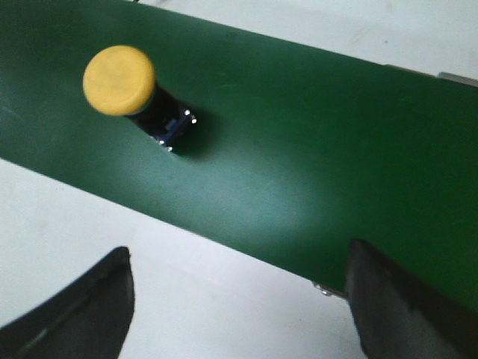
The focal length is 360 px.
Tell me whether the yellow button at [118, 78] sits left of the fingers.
Yes.
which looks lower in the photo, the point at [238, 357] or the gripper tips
The point at [238, 357].
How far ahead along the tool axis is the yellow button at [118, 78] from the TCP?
About 7 centimeters.
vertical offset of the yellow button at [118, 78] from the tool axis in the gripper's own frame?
Up 5 centimeters.
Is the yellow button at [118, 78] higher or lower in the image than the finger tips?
Higher.
